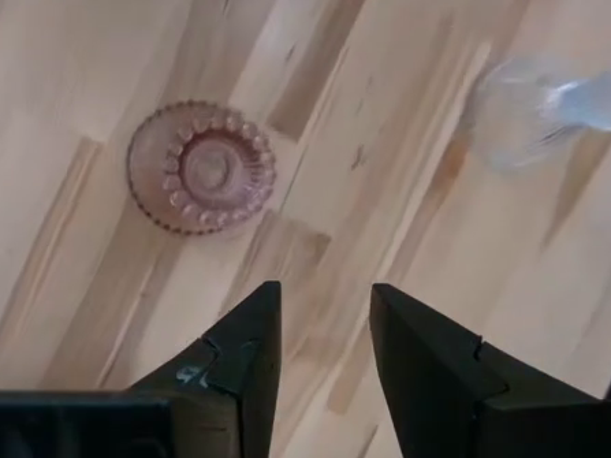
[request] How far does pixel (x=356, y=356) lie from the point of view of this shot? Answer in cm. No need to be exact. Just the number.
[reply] 28
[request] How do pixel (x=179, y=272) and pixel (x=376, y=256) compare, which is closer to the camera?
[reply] pixel (x=179, y=272)
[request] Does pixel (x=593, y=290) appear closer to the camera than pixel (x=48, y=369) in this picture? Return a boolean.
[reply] false
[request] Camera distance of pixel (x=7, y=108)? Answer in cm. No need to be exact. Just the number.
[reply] 20
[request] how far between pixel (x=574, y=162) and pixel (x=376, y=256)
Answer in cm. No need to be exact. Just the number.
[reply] 17
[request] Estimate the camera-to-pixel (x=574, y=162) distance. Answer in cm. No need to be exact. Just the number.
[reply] 32
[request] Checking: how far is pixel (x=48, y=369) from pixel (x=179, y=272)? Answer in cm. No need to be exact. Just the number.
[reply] 8
